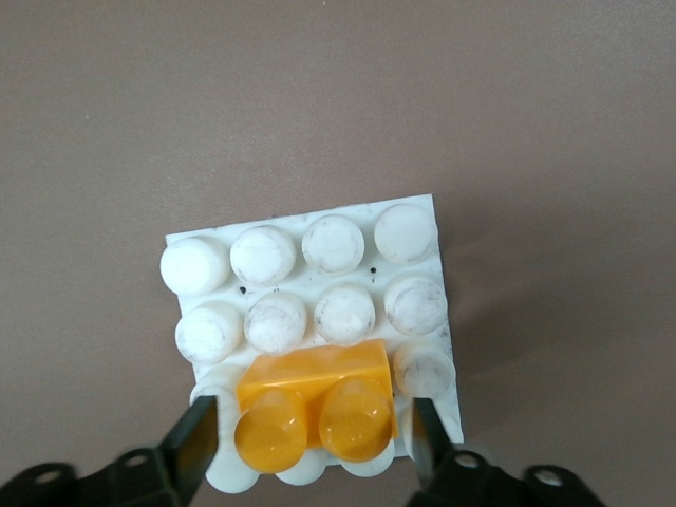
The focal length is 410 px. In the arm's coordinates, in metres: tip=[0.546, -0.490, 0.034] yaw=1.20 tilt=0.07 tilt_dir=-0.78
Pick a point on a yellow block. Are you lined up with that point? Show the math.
Yellow block: pixel (318, 396)
Where the gripper would land: (315, 412)
Error right in the image: about 0.001 m
Error up in the image: about 0.009 m
Image right, in the arm's axes = (cos(yaw), sin(yaw)) = (cos(1.20), sin(1.20)) = (0.362, 0.932)
Image up, in the arm's axes = (-sin(yaw), cos(yaw)) = (-0.932, 0.362)
Move = error right * image right + error up * image up = 0.001 * (0.362, 0.932) + 0.009 * (-0.932, 0.362) = (-0.008, 0.004) m
Target = tip + move = (0.546, -0.490) + (-0.008, 0.004) = (0.538, -0.486) m
Length of the move = sqrt((-0.008)^2 + 0.004^2) = 0.009 m
Lined up (within 0.02 m)? 0.009 < 0.02, so yes
